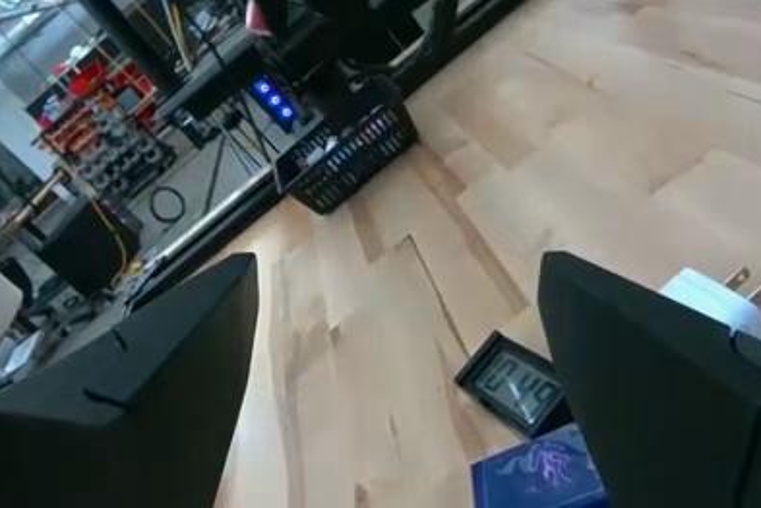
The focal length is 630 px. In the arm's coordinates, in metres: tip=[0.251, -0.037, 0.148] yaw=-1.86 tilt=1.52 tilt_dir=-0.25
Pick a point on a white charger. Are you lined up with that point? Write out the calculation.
White charger: at (723, 297)
Going straight down, the gripper lands: below the image
Error right in the image ≈ 0.052 m
Error up in the image ≈ 0.099 m
Image right, in the arm's axes = (cos(yaw), sin(yaw)) = (cos(-1.86), sin(-1.86)) = (-0.285, -0.958)
Image up, in the arm's axes = (-sin(yaw), cos(yaw)) = (0.958, -0.285)
Move = error right × image right + error up × image up = 0.052 × (-0.285, -0.958) + 0.099 × (0.958, -0.285) = (0.080, -0.078) m
Goal = tip + move = (0.251, -0.037) + (0.080, -0.078) = (0.331, -0.115) m
Length of the move = √(0.080² + (-0.078)²) = 0.112 m
Lined up (within 0.02 m)? 0.112 ≥ 0.02, so no
